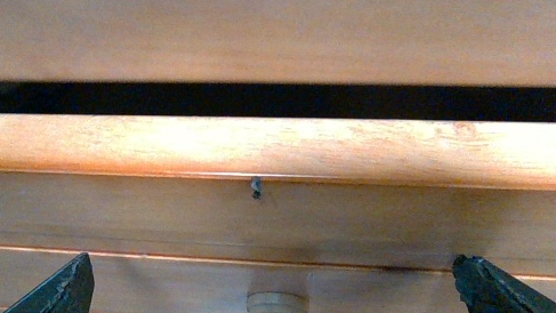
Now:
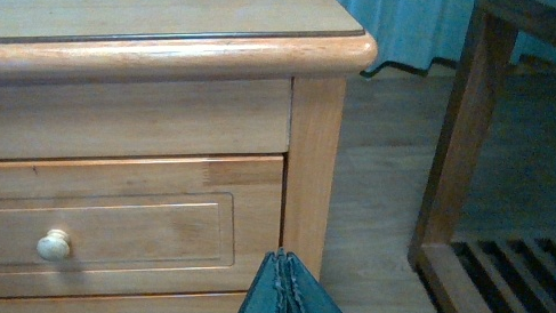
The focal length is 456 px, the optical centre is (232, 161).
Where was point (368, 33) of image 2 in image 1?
out of view
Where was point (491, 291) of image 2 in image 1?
out of view
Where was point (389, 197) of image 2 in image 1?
out of view
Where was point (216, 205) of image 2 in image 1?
out of view
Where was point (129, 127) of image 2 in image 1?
out of view
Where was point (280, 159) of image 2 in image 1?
out of view
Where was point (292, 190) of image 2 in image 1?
out of view
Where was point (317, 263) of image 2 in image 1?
out of view
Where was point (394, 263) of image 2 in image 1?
out of view
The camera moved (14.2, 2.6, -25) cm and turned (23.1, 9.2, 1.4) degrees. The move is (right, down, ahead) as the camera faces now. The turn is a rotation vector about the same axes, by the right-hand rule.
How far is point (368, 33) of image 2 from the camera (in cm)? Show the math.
In image 1: out of view, so can't triangulate
Depth ≈ 29.5 cm
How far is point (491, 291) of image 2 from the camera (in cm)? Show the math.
In image 1: out of view, so can't triangulate
Depth ≈ 68.9 cm
